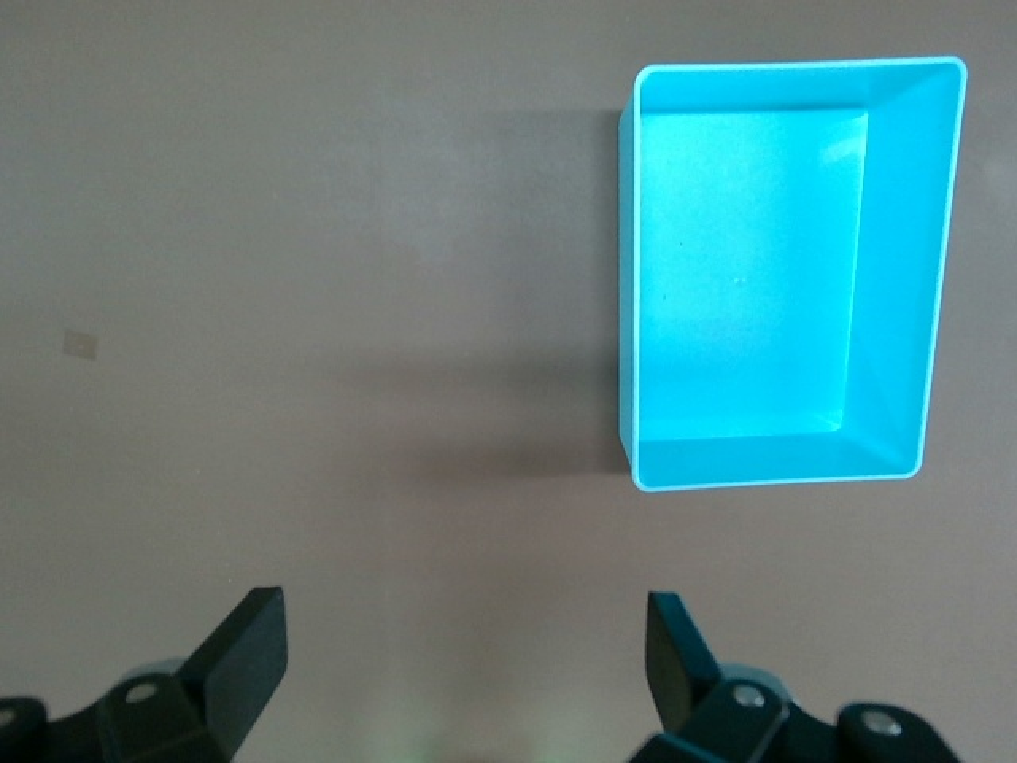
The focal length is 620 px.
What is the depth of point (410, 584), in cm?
61.9
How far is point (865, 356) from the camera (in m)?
0.558
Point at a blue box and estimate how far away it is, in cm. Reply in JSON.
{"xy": [785, 269], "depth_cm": 56.4}
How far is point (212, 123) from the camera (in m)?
0.526
